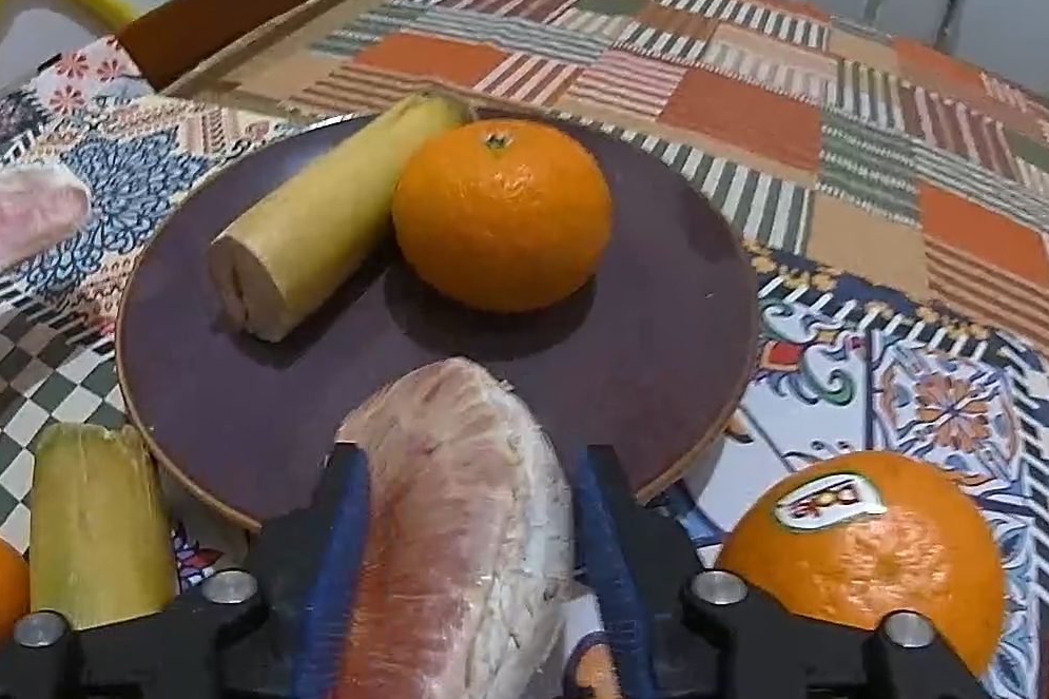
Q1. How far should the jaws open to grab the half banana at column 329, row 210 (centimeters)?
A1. 3.3 centimeters

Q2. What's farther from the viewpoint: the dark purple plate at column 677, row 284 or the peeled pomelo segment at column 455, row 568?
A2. The dark purple plate

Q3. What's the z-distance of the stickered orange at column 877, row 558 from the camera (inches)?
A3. 3.6 inches

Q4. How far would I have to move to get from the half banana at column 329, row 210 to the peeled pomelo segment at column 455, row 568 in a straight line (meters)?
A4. 0.119 meters

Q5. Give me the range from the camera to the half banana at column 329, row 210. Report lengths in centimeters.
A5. 18.5 centimeters

